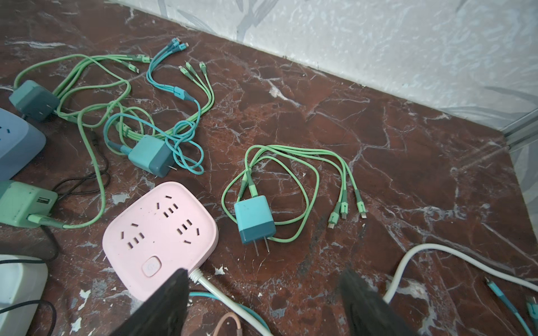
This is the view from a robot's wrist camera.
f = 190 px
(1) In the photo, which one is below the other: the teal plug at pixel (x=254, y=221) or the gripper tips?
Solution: the gripper tips
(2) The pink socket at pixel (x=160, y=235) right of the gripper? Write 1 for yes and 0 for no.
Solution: 0
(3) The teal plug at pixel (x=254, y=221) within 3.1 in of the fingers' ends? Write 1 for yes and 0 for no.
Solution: 0
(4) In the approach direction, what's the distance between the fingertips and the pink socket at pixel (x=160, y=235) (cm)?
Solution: about 9.1 cm
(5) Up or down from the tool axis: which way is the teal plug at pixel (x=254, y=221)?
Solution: down
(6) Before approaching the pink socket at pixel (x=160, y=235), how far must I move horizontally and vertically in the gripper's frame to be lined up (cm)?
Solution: 10.7 cm to the left, 6.3 cm down
